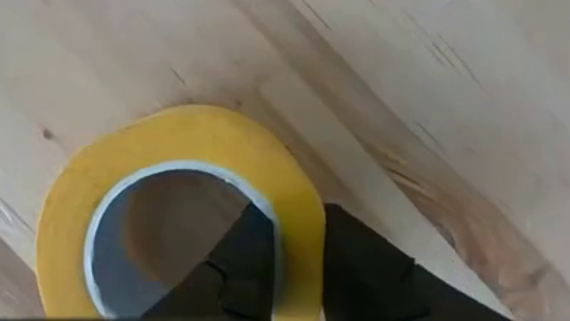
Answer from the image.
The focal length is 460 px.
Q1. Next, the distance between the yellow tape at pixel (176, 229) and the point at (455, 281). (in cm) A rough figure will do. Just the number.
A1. 8

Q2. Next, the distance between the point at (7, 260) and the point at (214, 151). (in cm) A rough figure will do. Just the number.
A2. 7

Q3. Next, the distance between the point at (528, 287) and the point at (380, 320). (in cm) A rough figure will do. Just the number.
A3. 8

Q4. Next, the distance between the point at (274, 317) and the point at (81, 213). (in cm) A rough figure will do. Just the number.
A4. 5

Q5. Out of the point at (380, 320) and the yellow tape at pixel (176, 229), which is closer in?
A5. point at (380, 320)

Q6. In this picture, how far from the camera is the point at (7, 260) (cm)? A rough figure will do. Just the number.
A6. 12

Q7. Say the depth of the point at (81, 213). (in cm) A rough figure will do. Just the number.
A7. 9

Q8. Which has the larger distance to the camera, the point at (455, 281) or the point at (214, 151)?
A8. point at (455, 281)

